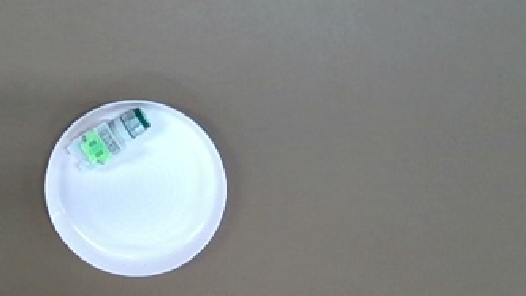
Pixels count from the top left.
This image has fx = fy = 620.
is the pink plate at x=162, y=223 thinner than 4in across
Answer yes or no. No
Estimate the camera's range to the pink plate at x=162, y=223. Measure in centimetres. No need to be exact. About 64cm
